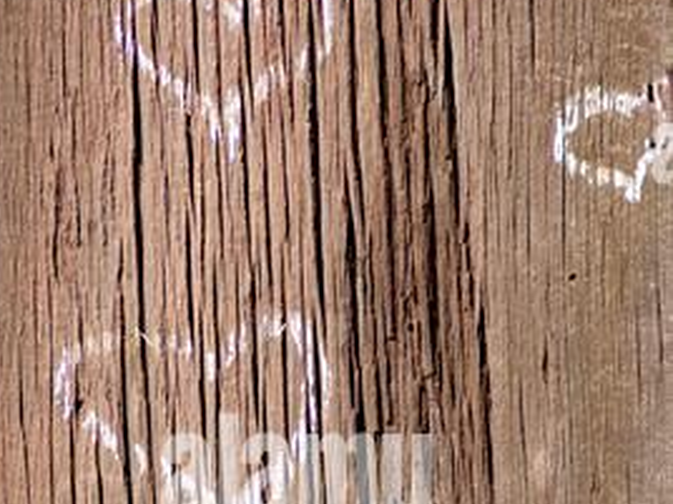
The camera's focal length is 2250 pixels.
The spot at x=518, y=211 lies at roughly 32.4 inches from the camera.
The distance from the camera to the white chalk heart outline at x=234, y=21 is 32.2 inches.
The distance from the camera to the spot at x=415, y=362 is 32.4 inches.
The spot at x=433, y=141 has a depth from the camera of 32.4 inches.
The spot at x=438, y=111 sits 32.4 inches from the camera.
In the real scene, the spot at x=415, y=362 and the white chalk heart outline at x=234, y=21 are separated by 5.5 inches, point to point.
